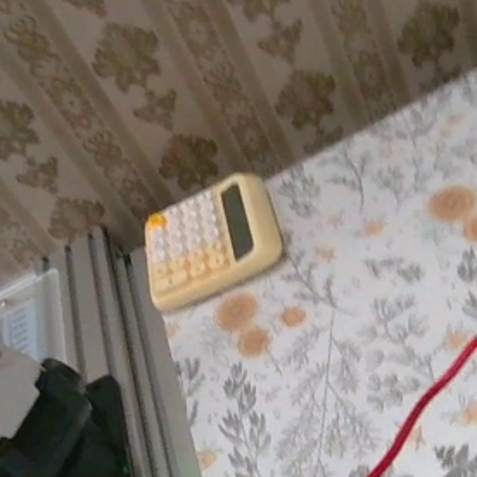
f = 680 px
If the cream calculator tows the thin stretch behind it, which way is the pair heading in the image, right or left? left
Which way, right or left, should the view swing so the shot moves off the cream calculator and onto the thin stretch? right
